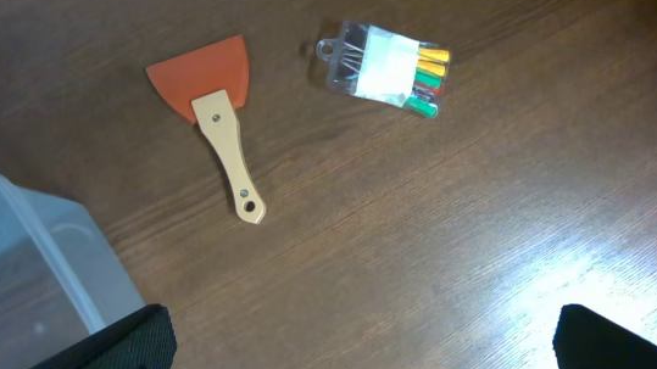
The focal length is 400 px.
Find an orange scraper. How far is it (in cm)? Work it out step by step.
Location: (200, 79)
Endpoints: (193, 52), (254, 223)
Size in the image = sqrt((254 - 193)**2 + (223 - 52)**2) = 182 px
Actual size ~ 18.1 cm
Depth = focal length * actual size / size in the image = 400 * 18.1 / 182 = 39.8 cm
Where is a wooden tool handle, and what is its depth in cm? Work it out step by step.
Location: (217, 119)
Endpoints: (208, 95), (254, 223)
Size in the image = sqrt((254 - 208)**2 + (223 - 95)**2) = 136 px
Actual size ~ 12.8 cm
Depth = focal length * actual size / size in the image = 400 * 12.8 / 136 = 37.6 cm
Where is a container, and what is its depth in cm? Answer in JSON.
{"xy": [35, 309], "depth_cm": 35.7}
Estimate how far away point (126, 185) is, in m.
0.375
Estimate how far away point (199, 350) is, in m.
0.360
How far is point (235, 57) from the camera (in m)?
0.390
